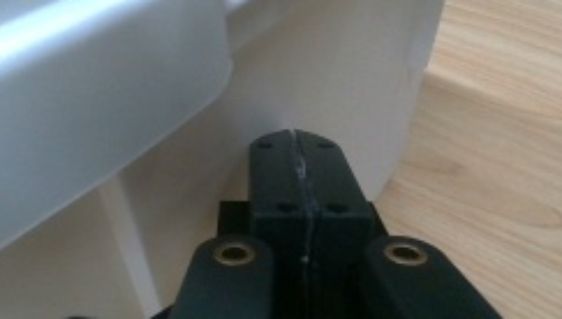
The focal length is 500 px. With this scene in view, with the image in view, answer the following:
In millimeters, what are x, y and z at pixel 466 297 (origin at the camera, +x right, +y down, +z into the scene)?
(23, 17, 64)

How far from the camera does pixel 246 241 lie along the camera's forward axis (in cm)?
7.4

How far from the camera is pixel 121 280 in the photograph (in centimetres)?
8.4

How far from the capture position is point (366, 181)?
18.8 centimetres

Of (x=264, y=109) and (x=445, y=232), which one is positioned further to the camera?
(x=445, y=232)

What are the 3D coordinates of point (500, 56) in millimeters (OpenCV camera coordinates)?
(116, -55, 277)

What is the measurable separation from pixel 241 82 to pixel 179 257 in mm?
34

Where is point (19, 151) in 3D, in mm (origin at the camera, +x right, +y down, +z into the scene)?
(-28, -1, 51)

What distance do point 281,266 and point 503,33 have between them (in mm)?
264

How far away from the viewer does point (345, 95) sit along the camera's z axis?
5.37 inches

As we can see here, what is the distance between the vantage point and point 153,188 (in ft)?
0.258

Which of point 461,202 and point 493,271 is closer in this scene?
point 493,271

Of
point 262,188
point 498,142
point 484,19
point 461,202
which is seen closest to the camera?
point 262,188

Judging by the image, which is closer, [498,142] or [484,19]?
[498,142]

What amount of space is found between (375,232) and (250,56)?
35 millimetres

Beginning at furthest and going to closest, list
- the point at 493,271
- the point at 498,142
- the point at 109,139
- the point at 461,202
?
the point at 498,142, the point at 461,202, the point at 493,271, the point at 109,139

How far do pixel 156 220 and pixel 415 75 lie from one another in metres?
0.136

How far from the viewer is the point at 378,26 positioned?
134 mm

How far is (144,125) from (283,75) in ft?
0.126

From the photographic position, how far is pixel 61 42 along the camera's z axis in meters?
0.051

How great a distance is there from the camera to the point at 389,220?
19.6cm

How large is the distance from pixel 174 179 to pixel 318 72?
43mm

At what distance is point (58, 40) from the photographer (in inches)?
1.99
